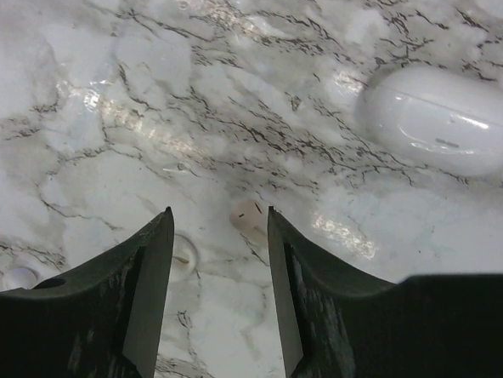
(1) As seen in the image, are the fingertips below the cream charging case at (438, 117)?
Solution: yes
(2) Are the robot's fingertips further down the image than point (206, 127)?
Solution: yes
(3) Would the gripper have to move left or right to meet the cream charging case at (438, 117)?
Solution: right
